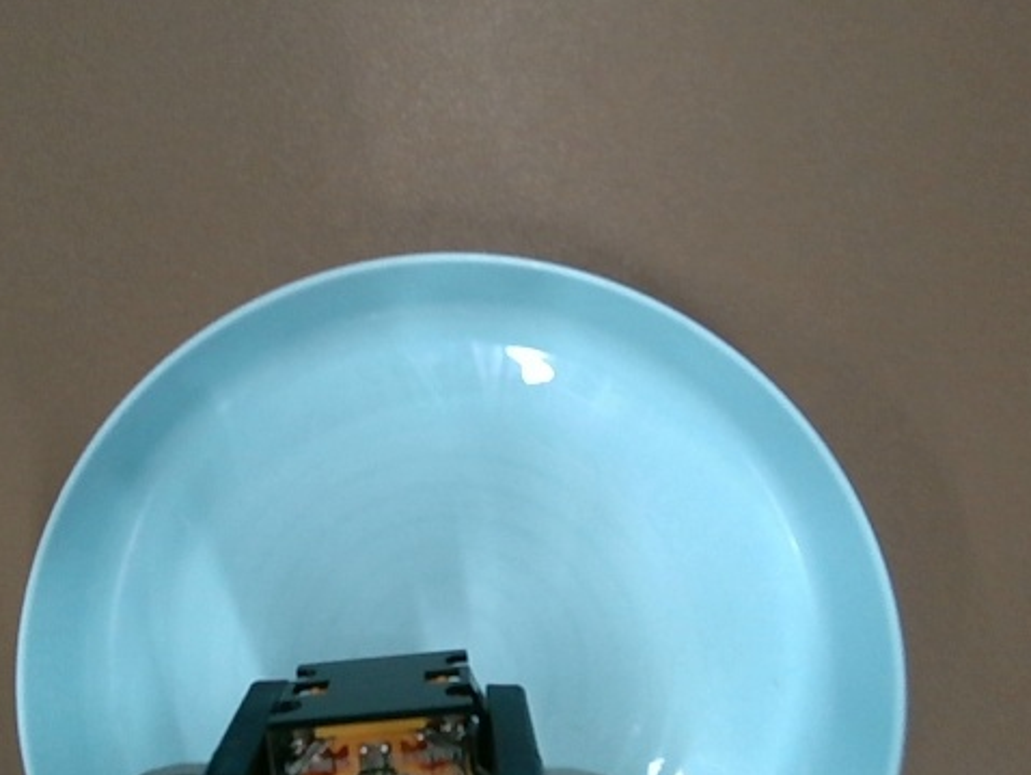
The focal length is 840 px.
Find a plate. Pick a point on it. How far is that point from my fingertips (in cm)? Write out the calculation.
Where the fingertips would meet: at (385, 759), depth ≈ 16.4 cm
Plate: at (497, 456), depth ≈ 18.8 cm
Ahead = object depth - fingertip depth = 18.8 - 16.4 = 2.4 cm
Right of the fingertips ≈ 2.4 cm
Down from the fingertips ≈ -5.9 cm
Straight-line distance = sqrt(ahead^2 + right^2 + down^2) = sqrt(2.4^2 + 2.4^2 + (-5.9)^2) = 6.8 cm
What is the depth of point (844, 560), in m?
0.18
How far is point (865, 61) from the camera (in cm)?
18.4
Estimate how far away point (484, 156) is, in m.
0.19
